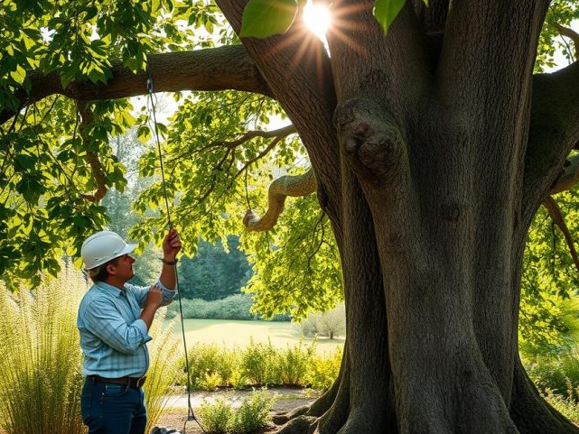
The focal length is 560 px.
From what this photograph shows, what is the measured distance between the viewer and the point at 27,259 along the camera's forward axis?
4453mm

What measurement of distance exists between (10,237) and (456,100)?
12.3 ft

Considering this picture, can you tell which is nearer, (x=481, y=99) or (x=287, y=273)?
(x=481, y=99)

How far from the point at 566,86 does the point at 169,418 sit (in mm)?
5842

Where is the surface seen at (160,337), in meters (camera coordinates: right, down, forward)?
(-1.43, 1.33, 6.18)

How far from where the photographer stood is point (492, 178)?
392cm

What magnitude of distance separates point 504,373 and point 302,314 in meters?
6.19

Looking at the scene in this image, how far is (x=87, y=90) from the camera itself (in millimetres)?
4811

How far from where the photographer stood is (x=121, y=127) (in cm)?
538

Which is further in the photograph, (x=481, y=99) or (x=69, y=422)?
(x=69, y=422)

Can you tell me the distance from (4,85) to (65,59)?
48 cm

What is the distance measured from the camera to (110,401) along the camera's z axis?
11.2 ft

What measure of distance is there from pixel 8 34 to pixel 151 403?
12.2 feet

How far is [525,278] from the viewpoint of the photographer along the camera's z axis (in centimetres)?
926

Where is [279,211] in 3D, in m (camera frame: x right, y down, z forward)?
(-0.16, -0.09, 9.05)

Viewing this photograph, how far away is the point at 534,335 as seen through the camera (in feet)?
31.2

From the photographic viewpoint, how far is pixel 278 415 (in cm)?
598

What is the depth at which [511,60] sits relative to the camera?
3.74 meters

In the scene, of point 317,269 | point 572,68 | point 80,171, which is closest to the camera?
point 572,68

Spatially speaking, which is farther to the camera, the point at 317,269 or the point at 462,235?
the point at 317,269

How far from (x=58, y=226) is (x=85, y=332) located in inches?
67.5

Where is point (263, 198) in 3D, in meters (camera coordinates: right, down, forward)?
(-0.50, -0.36, 10.74)

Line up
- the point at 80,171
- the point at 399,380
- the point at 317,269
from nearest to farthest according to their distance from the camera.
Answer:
the point at 399,380 < the point at 80,171 < the point at 317,269
